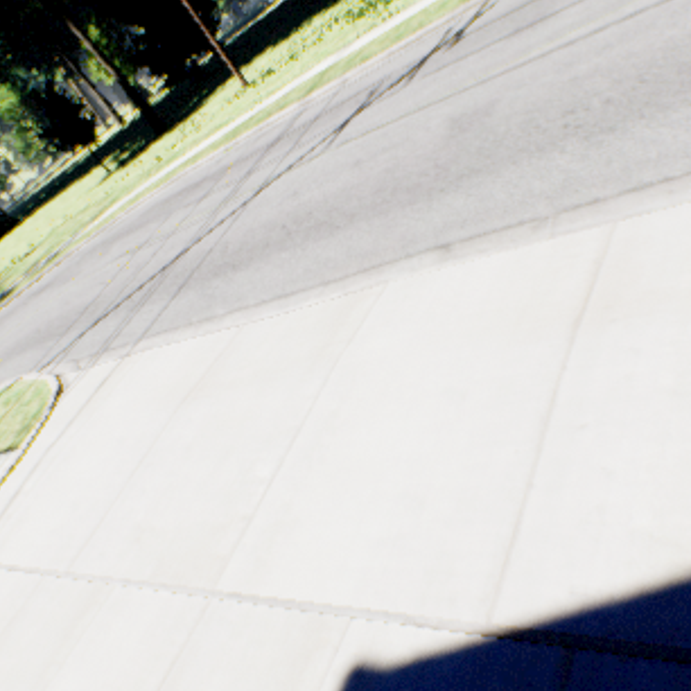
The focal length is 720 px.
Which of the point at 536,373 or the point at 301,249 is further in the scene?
the point at 301,249

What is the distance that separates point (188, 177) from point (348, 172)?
10111 millimetres

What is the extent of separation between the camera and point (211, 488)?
18.8ft

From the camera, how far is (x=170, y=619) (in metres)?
4.78

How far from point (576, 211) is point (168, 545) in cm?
409

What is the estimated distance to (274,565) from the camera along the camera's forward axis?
180 inches

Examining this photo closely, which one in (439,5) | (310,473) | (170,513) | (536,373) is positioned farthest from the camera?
(439,5)

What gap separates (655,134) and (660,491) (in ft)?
11.9

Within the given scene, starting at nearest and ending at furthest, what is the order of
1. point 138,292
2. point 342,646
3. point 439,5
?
point 342,646 → point 138,292 → point 439,5

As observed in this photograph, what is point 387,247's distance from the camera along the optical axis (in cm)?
742

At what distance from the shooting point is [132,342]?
1035 cm

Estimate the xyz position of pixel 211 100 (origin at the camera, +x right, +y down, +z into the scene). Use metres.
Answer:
(-6.13, -11.03, 32.50)

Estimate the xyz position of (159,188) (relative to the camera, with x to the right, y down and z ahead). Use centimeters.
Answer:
(-535, -446, 2041)

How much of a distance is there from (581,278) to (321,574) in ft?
8.47

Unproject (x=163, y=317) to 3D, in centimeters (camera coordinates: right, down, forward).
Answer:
(-265, -40, 1035)

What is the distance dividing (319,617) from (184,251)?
384 inches

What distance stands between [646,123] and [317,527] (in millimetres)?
4309

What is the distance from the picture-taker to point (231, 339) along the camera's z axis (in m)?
8.01

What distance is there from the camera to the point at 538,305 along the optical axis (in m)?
4.97

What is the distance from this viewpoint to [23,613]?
607 centimetres

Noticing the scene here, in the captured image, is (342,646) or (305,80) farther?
(305,80)

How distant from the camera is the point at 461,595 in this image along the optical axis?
356 centimetres
